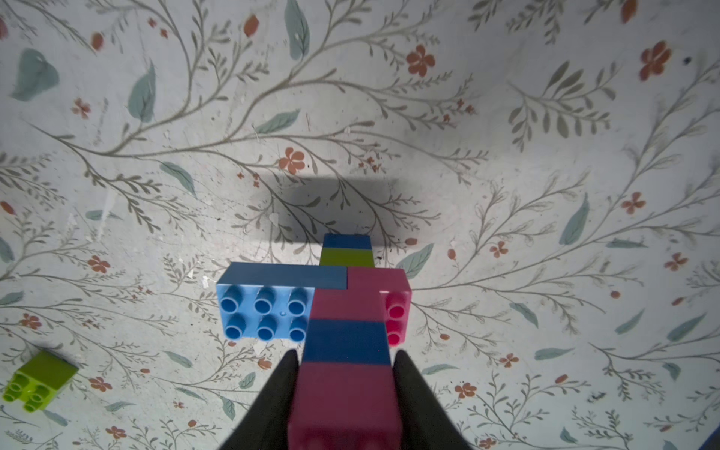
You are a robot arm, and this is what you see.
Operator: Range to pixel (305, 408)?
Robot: About 7.1 centimetres from the camera.
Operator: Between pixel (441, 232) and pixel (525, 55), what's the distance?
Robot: Straight line: 10.5 centimetres.
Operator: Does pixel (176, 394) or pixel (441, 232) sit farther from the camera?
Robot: Pixel (176, 394) is further away.
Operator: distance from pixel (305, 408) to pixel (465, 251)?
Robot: About 14.8 centimetres, straight-line.
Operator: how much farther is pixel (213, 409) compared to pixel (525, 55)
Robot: Just about 9.9 centimetres.
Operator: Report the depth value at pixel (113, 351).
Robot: Somewhere near 21.3 centimetres.
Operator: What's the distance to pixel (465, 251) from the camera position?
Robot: Roughly 18.0 centimetres from the viewpoint.
